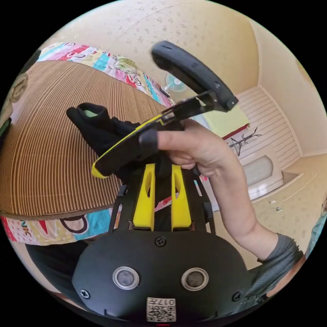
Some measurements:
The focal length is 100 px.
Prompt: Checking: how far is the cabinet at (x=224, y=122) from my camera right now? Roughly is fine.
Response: 73 in

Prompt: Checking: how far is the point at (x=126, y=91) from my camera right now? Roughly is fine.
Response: 21 in

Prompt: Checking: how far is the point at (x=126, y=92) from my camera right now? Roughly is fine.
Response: 21 in

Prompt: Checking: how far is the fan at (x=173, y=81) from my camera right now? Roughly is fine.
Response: 44 in

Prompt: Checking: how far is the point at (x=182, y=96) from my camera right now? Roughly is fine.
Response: 67 in

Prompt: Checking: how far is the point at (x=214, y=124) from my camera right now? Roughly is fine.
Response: 78 in

